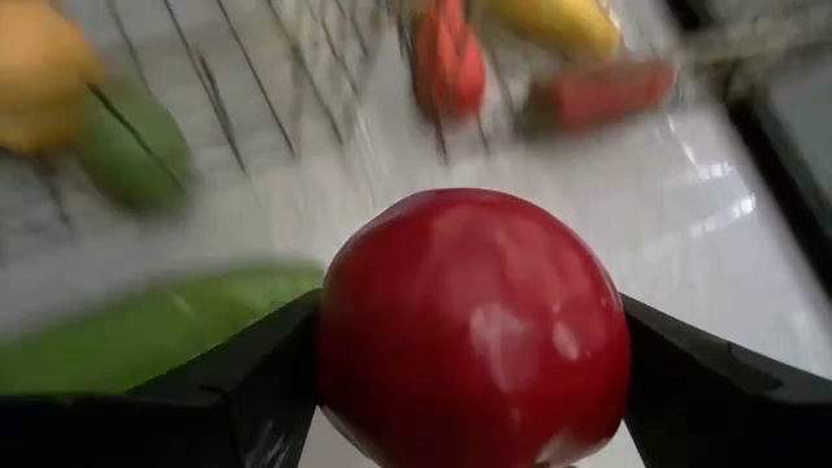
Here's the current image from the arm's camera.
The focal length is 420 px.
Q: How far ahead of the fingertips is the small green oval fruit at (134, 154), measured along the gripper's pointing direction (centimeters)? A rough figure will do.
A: 10 centimeters
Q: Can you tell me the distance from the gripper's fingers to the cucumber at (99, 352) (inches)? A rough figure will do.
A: 5 inches
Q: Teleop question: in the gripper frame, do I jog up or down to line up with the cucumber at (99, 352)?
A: down
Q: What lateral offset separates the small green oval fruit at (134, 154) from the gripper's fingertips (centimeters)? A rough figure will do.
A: 14 centimeters left
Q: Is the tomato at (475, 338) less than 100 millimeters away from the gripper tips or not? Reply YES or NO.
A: YES
